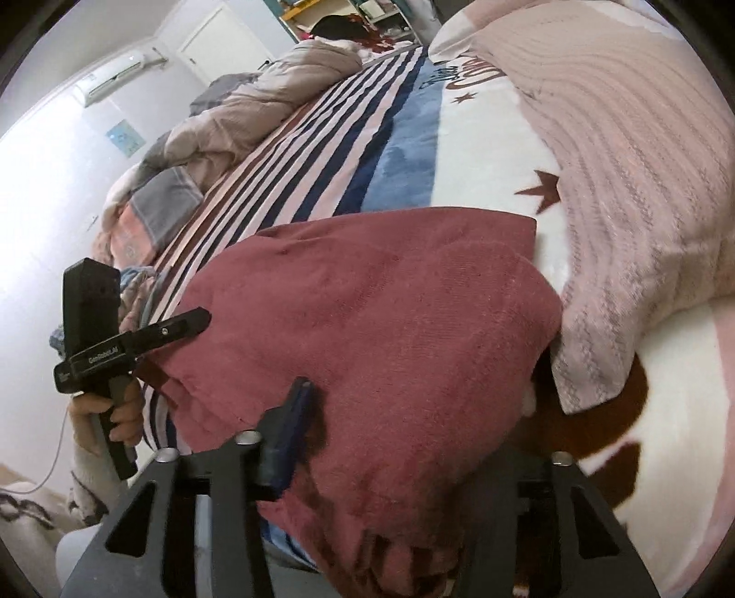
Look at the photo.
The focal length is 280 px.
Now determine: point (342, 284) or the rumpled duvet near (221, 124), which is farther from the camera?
The rumpled duvet near (221, 124).
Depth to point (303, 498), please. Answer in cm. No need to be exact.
9 centimeters.
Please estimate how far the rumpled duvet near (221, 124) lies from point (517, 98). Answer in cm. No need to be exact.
83 centimeters.
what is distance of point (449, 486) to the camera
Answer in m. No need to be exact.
0.07 meters.
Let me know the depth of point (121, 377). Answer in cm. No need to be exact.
19 centimeters.
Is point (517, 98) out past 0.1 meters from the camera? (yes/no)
Yes.
